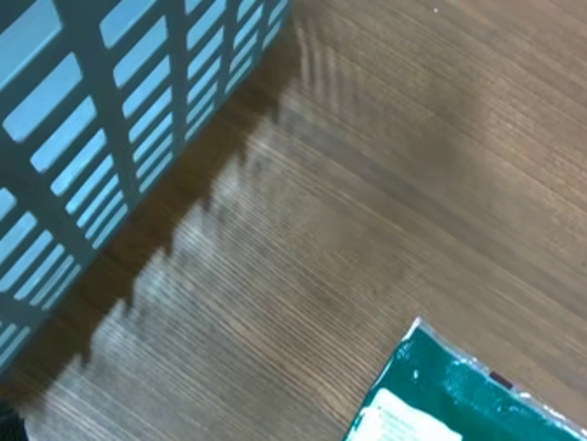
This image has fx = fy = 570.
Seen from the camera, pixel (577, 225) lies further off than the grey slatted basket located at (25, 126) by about 0.207 m.
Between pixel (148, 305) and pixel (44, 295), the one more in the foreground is pixel (44, 295).
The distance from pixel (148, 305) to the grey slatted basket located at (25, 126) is 0.185 m.
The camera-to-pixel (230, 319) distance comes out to 0.325 m.
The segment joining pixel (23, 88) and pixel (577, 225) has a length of 0.337 m.
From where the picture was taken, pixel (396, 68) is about 0.389 m away.
